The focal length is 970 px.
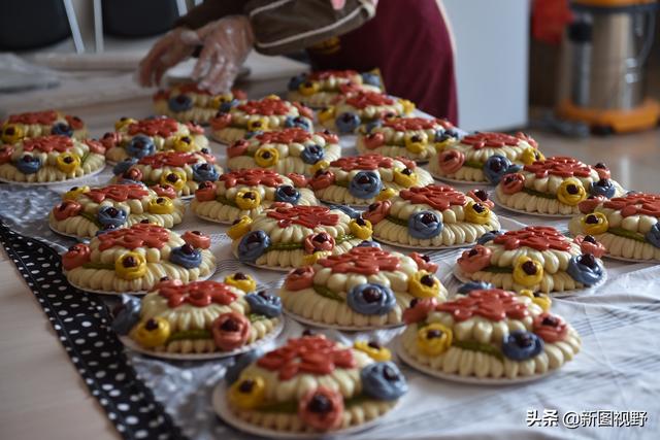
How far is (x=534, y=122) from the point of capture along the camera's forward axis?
17.2 ft

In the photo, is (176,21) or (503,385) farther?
(176,21)

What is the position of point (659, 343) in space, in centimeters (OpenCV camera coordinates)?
(43, 16, 129)

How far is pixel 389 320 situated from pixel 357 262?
103mm

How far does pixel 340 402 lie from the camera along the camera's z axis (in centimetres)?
109

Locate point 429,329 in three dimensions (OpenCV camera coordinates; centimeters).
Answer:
(13, 14, 123)

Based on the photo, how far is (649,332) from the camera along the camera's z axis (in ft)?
4.33

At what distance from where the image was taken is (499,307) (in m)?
1.25

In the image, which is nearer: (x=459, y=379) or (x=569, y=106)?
(x=459, y=379)

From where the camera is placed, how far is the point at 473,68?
4.79m

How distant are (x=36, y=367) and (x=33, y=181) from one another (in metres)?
0.86

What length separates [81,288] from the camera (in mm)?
1537

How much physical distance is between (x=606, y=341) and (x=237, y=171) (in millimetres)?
865

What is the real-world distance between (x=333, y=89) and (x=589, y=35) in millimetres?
2733

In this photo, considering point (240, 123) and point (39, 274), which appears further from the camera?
point (240, 123)

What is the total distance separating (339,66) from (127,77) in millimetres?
664

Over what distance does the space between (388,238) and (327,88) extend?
1.05 metres

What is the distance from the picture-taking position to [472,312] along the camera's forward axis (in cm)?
125

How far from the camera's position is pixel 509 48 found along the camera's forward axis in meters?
4.82

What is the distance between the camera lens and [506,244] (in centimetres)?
150

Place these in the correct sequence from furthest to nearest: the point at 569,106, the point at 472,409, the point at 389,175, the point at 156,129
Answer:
the point at 569,106
the point at 156,129
the point at 389,175
the point at 472,409

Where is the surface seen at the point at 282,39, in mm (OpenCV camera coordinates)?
(-122, -461, 2488)

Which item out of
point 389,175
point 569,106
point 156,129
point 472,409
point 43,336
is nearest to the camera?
point 472,409
